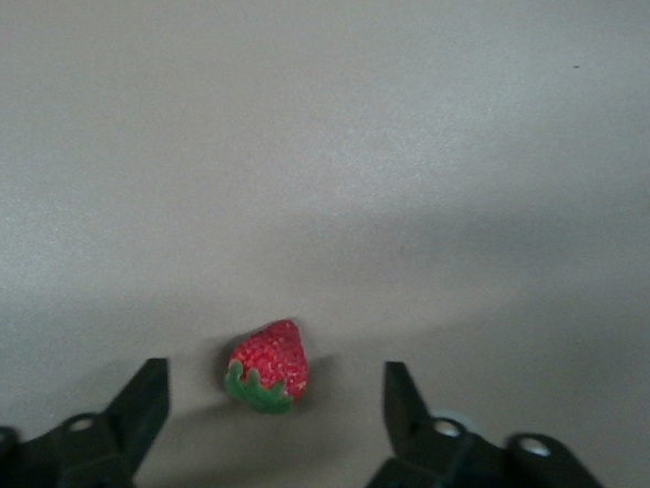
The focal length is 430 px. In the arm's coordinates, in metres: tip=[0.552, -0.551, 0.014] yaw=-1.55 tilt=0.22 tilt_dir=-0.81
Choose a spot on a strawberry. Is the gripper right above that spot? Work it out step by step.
Strawberry: at (267, 373)
Where the gripper would land: (276, 390)
Offset right in the picture ≈ -0.004 m
Offset up in the picture ≈ 0.007 m
Picture right, in the arm's axes = (cos(yaw), sin(yaw)) = (cos(-1.55), sin(-1.55)) = (0.021, -1.000)
Picture up, in the arm's axes = (-sin(yaw), cos(yaw)) = (1.000, 0.021)
Move = offset right × picture right + offset up × picture up = -0.004 × (0.021, -1.000) + 0.007 × (1.000, 0.021) = (0.007, 0.004) m
Target = tip + move = (0.552, -0.551) + (0.007, 0.004) = (0.559, -0.547) m
Distance to move = √(0.007² + 0.004²) = 0.008 m
Lined up (within 0.02 m)? 0.008 < 0.02, so yes
